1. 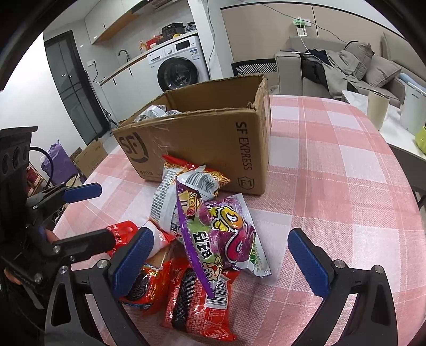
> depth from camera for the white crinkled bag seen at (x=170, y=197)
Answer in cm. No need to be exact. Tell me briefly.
It's 16 centimetres away.
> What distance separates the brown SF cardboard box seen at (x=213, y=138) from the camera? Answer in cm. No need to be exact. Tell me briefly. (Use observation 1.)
Approximately 17 centimetres.
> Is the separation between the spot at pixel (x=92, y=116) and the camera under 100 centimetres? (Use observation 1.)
no
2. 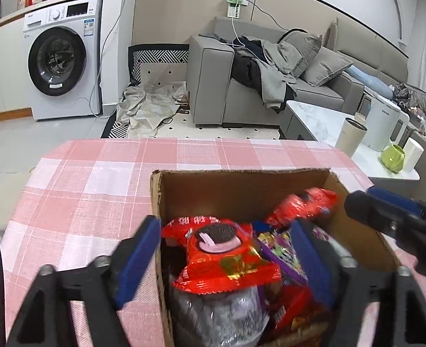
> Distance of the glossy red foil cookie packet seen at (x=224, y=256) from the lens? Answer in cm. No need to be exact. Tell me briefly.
Roughly 17 centimetres from the viewpoint.
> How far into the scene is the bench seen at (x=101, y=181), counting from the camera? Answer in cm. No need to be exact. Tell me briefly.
Its depth is about 38 centimetres.
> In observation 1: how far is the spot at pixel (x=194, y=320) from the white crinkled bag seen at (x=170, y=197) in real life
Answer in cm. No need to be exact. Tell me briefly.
About 12 centimetres, straight-line.
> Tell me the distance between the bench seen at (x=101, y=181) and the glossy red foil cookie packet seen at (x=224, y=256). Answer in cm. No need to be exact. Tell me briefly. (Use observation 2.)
About 32 centimetres.
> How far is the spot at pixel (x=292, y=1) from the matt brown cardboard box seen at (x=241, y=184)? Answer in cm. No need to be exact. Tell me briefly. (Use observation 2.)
About 242 centimetres apart.
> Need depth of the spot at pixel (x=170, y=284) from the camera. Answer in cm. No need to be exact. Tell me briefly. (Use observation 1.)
13 centimetres from the camera.
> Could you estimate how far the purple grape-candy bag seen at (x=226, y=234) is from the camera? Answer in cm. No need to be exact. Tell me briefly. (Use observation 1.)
12 centimetres or so.
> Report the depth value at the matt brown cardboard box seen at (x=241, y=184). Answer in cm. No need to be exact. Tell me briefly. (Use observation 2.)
Estimated at 26 centimetres.
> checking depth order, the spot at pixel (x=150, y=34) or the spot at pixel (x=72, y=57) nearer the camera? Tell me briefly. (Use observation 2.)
The spot at pixel (x=72, y=57) is the nearer one.
